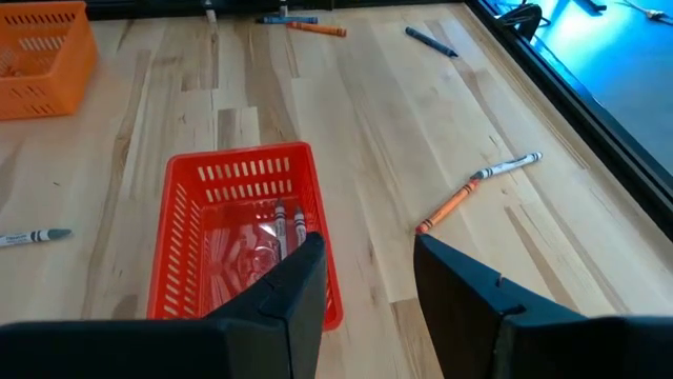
If this shot were printed on clear film and looked at from the front, would the orange crayon at [468, 188] appear on the left or right of the grey-white crayon at [47, 235]?
right
If the orange crayon at [468, 188] were moved farther out on its current side of the gripper, which way would it go in the image, right or left?
right
